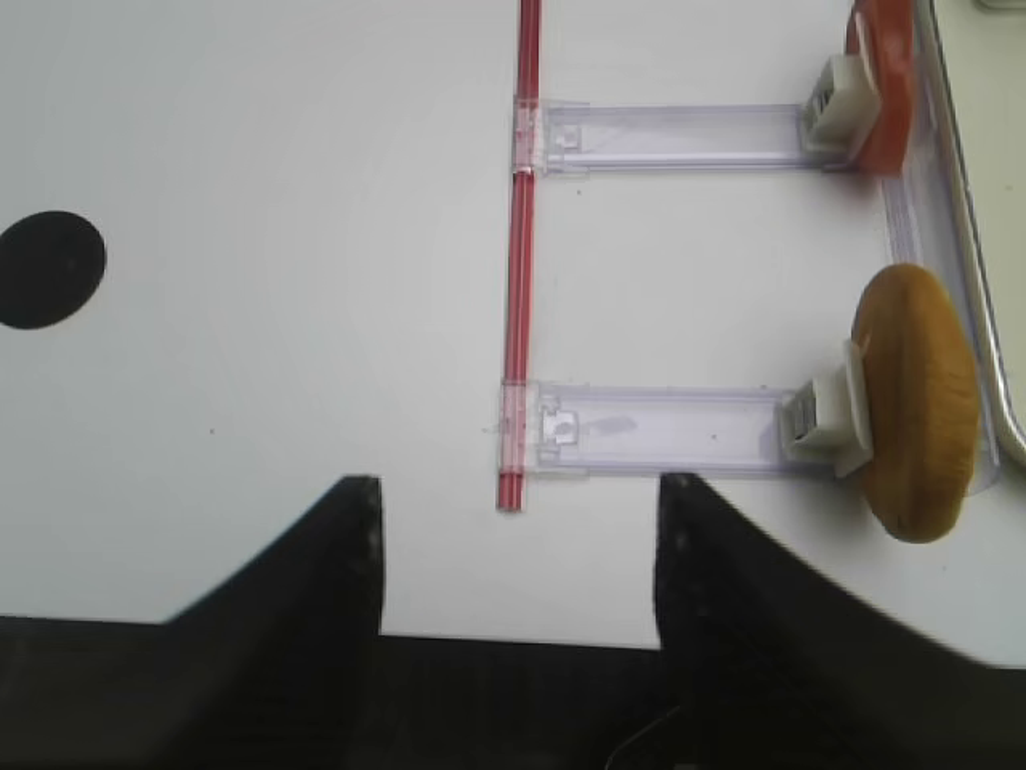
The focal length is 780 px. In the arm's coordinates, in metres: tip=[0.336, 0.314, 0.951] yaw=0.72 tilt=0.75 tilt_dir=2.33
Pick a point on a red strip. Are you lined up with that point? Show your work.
Red strip: at (521, 207)
Where the gripper would land if lowered straight down: (534, 605)
Error right in the image: about -0.001 m
Error up in the image: about 0.174 m
Image right, in the arm's axes = (cos(yaw), sin(yaw)) = (cos(0.72), sin(0.72)) = (0.752, 0.659)
Image up, in the arm's axes = (-sin(yaw), cos(yaw)) = (-0.659, 0.752)
Move = error right * image right + error up * image up = -0.001 * (0.752, 0.659) + 0.174 * (-0.659, 0.752) = (-0.115, 0.130) m
Goal = tip + move = (0.336, 0.314) + (-0.115, 0.130) = (0.221, 0.444) m
Distance to move = sqrt((-0.115)^2 + 0.130^2) = 0.174 m
Lined up (within 0.02 m)? 0.174 >= 0.02, so no
